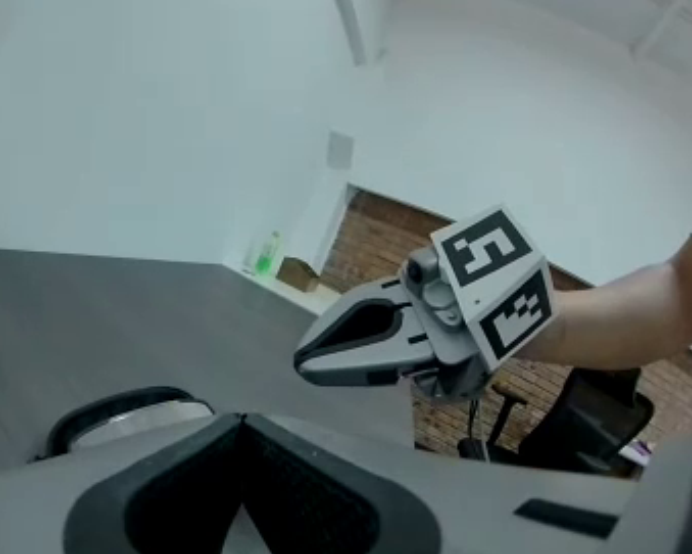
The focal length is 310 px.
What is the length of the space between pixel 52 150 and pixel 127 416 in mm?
543

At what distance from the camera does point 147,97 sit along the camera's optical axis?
1.766 feet

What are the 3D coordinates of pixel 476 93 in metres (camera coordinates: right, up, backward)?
(0.795, 1.006, -1.663)

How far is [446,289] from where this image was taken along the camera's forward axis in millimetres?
233

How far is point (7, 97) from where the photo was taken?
25.4 centimetres

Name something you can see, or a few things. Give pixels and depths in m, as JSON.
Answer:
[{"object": "case", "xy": [121, 418], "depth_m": 0.187}]

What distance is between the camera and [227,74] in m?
0.75

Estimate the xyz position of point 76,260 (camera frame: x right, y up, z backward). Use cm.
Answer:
(-55.3, 3.3, -48.0)

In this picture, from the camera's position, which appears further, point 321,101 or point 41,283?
point 321,101

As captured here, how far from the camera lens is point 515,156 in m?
1.65

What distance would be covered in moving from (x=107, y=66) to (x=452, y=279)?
2.277ft

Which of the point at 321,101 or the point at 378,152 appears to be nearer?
the point at 321,101

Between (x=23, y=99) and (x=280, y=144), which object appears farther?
(x=280, y=144)

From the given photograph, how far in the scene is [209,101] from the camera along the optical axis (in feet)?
2.40

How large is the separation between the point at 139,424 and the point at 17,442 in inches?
4.06

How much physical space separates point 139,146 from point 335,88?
120.4 centimetres

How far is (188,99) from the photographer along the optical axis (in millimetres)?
658

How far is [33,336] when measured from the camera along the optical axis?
0.23m
